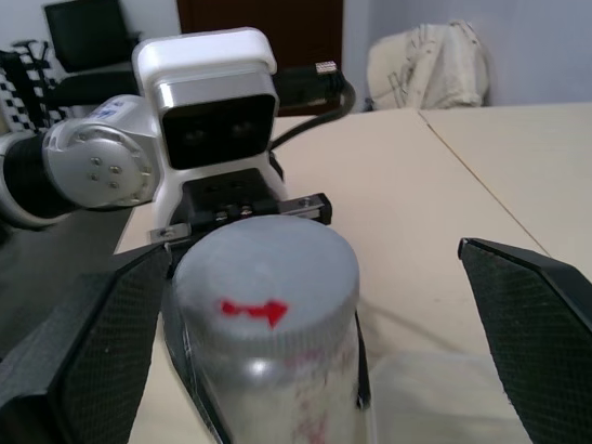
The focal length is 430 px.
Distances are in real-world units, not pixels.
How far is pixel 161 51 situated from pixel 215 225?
0.063 metres

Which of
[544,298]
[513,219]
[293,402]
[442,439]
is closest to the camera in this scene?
[544,298]

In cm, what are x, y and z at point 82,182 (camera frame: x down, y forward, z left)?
(-2.4, 25.1, 12.7)

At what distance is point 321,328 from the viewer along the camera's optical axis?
0.312 ft

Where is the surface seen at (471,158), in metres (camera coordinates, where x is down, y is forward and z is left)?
(-0.081, 0.551, -0.223)

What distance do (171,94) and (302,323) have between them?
0.086 m

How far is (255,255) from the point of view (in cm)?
10.7

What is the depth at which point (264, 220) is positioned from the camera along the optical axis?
11.6 cm

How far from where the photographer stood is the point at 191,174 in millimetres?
182

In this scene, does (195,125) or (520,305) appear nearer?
(520,305)

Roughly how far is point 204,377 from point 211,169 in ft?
0.302

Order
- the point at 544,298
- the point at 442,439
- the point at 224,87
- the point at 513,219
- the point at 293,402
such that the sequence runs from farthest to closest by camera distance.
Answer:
the point at 513,219, the point at 442,439, the point at 224,87, the point at 293,402, the point at 544,298

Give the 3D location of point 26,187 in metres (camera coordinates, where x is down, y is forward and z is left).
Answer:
(-0.021, 0.259, 0.167)

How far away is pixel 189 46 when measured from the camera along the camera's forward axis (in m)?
0.142

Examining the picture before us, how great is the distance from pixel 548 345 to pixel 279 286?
0.178ft

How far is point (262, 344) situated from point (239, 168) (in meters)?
0.102

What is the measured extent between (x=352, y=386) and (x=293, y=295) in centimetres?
3.8

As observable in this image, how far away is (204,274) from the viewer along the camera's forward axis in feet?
0.340

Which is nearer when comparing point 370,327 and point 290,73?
point 290,73

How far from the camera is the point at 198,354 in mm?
104

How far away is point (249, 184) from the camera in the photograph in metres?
0.178

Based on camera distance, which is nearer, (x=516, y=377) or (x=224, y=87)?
(x=516, y=377)

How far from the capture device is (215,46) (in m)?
0.143
